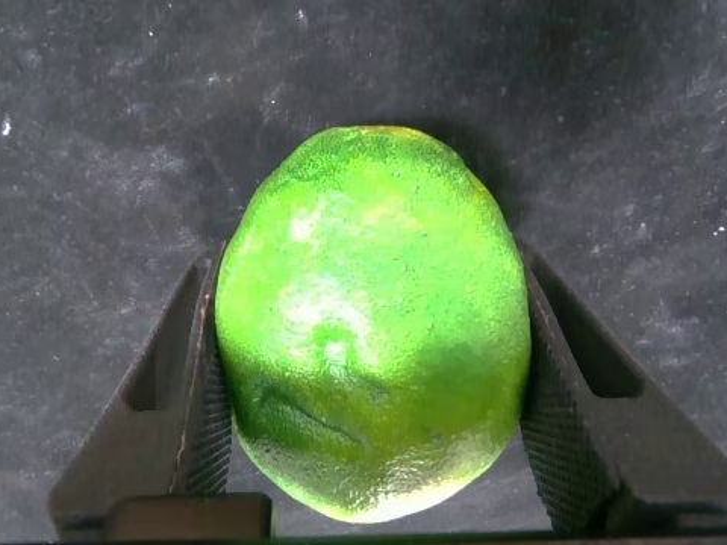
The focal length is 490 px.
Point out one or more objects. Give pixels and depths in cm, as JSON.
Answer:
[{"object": "round green fruit", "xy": [367, 333], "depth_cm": 8.0}]

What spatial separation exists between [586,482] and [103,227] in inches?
4.49

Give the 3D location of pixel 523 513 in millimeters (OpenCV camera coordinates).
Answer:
(66, 100, 209)

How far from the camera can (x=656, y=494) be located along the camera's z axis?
2.78 inches

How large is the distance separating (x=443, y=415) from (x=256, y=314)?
0.120ft

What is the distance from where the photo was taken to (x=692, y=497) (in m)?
0.071

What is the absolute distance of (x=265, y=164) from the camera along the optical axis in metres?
0.113

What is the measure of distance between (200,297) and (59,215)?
0.045m

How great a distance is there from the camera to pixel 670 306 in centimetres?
15.4

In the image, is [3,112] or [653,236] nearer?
[3,112]

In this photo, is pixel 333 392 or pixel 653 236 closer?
pixel 333 392

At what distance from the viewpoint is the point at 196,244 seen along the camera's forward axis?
12.2cm

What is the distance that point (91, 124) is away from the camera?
102 millimetres

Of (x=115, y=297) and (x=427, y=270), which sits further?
(x=115, y=297)

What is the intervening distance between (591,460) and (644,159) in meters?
0.081

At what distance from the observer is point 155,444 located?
0.074 m

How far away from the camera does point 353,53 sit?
102 millimetres

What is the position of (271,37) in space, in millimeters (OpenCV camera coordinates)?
(-19, -48, 98)
